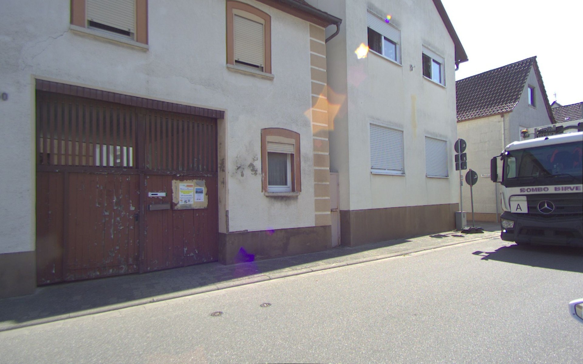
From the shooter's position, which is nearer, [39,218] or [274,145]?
[39,218]

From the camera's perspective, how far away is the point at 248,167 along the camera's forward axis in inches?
271

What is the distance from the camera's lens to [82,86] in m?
5.14

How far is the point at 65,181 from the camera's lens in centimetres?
520

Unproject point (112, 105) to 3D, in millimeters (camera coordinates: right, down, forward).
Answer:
(-3482, -1458, 5751)

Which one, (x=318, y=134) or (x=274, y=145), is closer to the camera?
(x=274, y=145)

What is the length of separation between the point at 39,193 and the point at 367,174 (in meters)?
7.78

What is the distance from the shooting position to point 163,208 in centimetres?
608

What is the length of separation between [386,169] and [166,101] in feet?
23.1

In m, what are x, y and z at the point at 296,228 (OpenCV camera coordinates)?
(0.07, 1.09, 7.58)

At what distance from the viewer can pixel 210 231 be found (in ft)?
21.7

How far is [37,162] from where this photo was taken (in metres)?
4.99

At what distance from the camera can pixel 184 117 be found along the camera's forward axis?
6415 millimetres

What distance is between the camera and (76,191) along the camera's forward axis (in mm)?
5324

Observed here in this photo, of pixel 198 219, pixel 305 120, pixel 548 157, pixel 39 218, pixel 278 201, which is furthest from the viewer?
pixel 548 157

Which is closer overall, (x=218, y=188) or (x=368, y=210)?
(x=218, y=188)

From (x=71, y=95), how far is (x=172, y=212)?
2.72 meters

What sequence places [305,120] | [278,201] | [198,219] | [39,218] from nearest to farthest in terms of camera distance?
1. [39,218]
2. [198,219]
3. [278,201]
4. [305,120]

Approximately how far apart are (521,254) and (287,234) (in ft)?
18.4

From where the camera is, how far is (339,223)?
8695mm

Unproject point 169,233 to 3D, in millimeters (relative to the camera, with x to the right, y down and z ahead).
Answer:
(-2531, 972, 6098)

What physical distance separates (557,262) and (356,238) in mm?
4428

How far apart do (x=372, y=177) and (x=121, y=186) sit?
679cm
